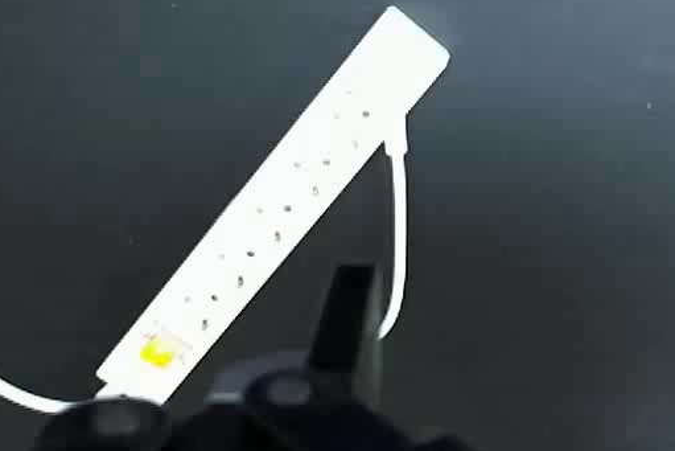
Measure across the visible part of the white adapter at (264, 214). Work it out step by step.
True size ≈ 5.1 cm
Endpoints: (238, 193), (298, 242)
Size in the image = √((298 - 238)² + (242 - 193)²) = 77 px
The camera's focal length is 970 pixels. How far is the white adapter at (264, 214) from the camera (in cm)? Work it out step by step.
Distance from the camera = focal length × true size / size in the image = 970 × 5.1 / 77 = 64.2 cm
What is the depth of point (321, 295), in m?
0.682
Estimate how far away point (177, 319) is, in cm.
65.6
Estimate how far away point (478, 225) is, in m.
0.659
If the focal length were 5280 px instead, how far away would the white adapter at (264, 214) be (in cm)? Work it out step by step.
Distance from the camera = focal length × true size / size in the image = 5280 × 5.1 / 77 = 349.7 cm
